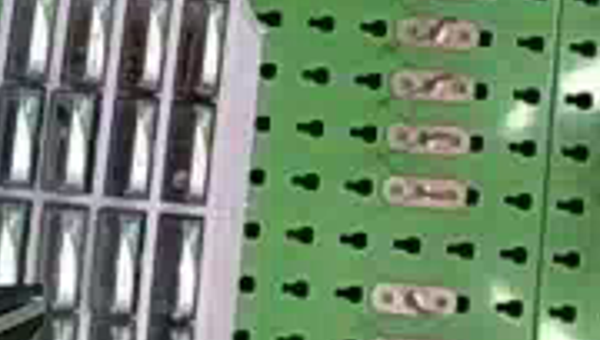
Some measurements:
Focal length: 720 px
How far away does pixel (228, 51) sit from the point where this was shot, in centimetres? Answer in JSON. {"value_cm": 59.5}
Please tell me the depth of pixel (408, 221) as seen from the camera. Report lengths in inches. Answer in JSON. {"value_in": 29.7}
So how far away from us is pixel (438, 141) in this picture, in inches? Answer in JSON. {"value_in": 29.6}
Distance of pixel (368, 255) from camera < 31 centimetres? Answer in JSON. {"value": false}
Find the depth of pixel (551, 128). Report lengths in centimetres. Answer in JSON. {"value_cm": 74.5}
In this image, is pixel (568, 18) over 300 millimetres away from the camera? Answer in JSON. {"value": true}
